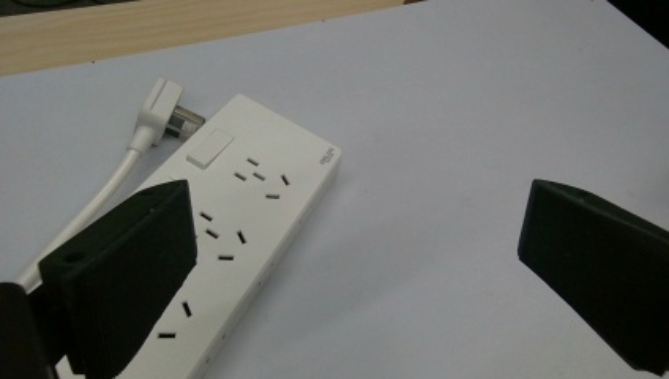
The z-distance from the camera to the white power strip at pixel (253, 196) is 7.8 in.
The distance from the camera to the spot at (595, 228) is 2.9 in.
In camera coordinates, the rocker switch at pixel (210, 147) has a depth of 8.2 in.
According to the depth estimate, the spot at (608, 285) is 2.8 in from the camera.
